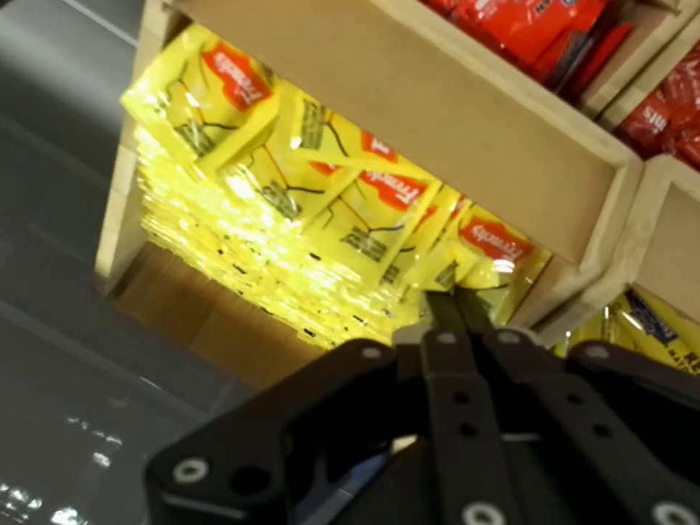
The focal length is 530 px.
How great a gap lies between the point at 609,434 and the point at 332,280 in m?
0.132

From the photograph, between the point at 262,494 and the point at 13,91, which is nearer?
the point at 262,494

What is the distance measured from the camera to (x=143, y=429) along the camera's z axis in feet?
1.199

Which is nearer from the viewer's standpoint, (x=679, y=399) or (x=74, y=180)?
(x=679, y=399)

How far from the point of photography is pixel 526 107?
0.184 m

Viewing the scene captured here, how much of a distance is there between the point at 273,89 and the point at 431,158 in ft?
0.187

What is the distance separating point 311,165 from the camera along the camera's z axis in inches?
7.13

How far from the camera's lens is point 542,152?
18.2 cm

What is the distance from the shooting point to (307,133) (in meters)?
0.168

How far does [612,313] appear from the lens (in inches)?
8.56

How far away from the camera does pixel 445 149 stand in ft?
0.568

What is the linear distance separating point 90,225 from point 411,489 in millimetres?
357

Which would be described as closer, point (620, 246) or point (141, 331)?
point (620, 246)

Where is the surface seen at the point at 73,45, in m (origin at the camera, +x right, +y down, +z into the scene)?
(-0.203, -0.159, 0.392)

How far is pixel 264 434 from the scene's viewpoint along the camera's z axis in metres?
0.093

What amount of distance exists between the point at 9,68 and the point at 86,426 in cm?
25.8

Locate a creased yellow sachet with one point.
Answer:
(443, 275)

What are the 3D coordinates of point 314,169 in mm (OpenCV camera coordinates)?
(-12, -32, 182)
